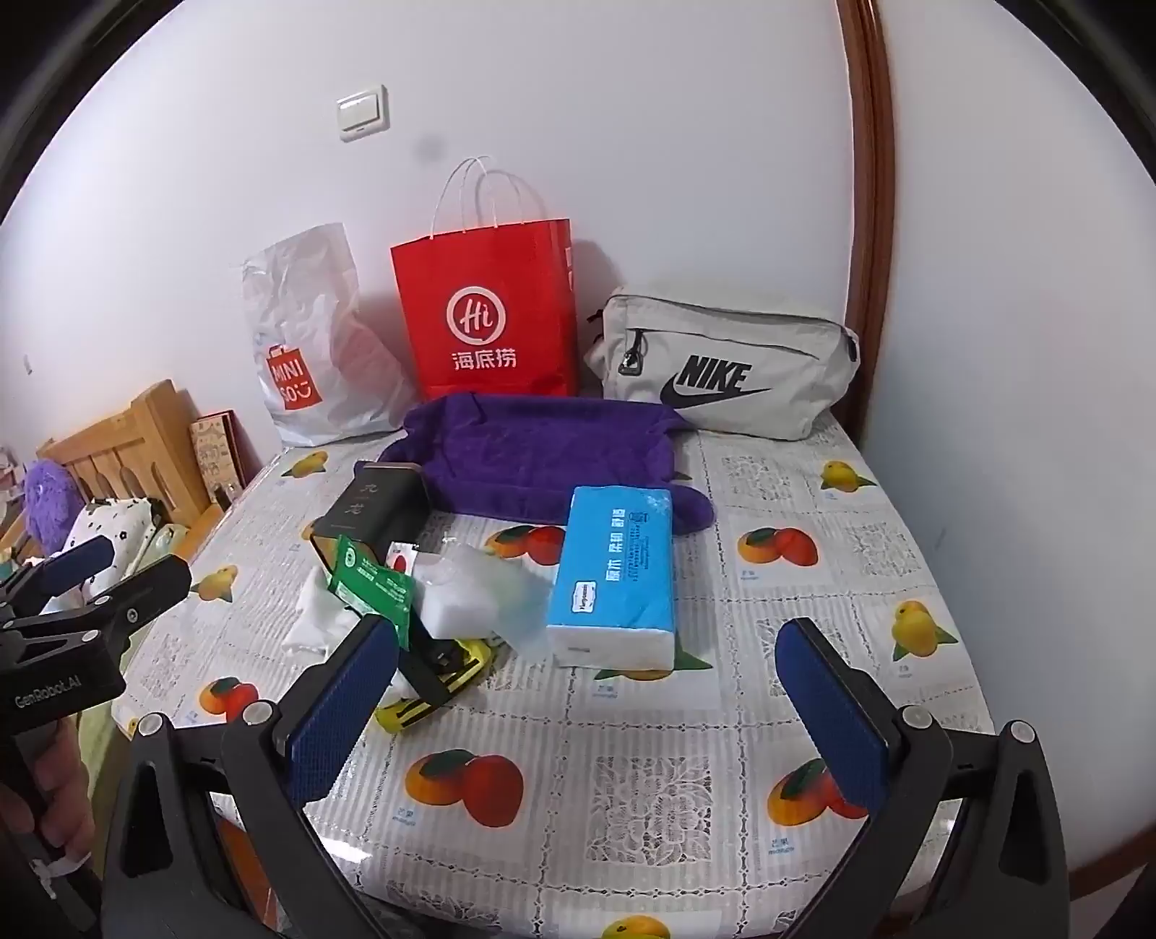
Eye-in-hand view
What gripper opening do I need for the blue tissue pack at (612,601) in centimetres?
8.5
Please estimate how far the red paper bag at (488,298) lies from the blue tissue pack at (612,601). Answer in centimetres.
43.5
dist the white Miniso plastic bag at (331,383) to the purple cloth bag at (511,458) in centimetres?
28.6
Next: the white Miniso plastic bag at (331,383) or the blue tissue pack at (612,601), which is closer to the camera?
blue tissue pack
